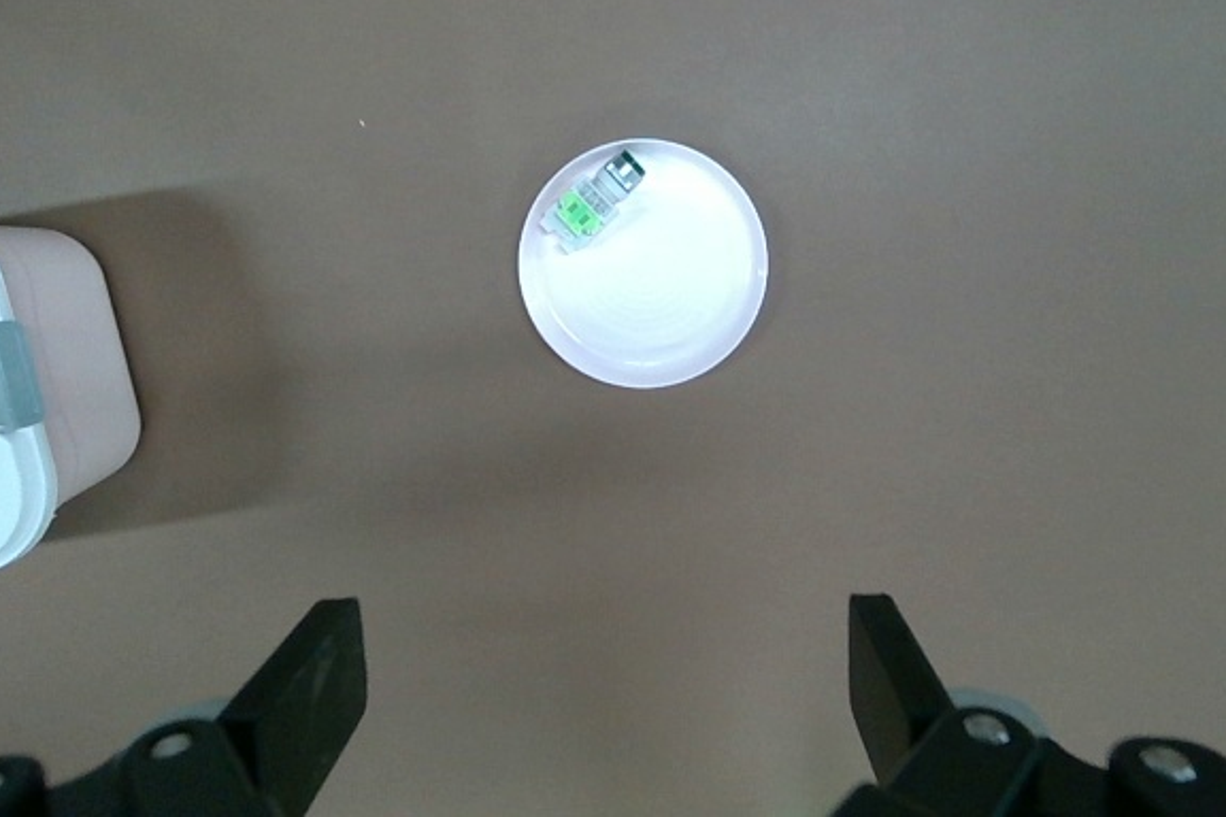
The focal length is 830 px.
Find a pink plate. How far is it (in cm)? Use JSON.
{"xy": [686, 318], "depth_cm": 62.7}
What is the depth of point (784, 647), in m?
0.66
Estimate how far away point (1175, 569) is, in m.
0.65
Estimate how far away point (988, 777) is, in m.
0.10
